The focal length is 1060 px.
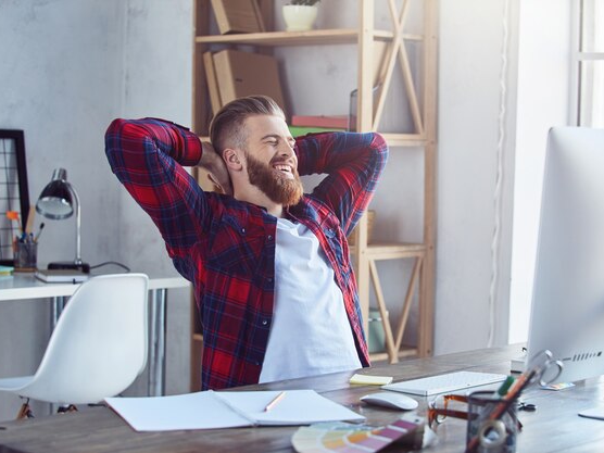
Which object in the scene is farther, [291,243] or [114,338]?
[114,338]

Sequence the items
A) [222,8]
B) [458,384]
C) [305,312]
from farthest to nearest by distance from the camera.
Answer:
[222,8]
[305,312]
[458,384]

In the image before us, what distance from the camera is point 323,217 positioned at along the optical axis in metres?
2.66

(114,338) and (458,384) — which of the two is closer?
(458,384)

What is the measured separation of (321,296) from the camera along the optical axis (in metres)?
2.46

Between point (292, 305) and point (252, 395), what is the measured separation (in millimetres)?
570

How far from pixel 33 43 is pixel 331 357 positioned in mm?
2469

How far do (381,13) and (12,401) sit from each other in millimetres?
2119

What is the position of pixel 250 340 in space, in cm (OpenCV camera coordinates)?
(-12, 26, 241)

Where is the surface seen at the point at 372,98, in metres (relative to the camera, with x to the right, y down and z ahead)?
(0.24, -0.44, 3.63)

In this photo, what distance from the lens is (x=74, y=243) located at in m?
4.57

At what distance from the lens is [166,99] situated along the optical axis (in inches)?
177

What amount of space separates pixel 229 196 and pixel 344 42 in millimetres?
1523

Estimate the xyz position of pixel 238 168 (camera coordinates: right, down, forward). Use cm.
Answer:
(-16, -14, 264)

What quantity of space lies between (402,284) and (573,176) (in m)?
2.29

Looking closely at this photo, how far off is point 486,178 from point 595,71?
1.81ft

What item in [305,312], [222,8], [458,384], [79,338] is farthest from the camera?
[222,8]

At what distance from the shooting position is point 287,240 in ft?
8.23

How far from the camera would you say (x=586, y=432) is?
167 cm

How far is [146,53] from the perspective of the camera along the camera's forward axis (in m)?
4.57

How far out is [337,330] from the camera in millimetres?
2455

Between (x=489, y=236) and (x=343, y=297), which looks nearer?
(x=343, y=297)

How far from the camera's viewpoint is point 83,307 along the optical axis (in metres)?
3.33
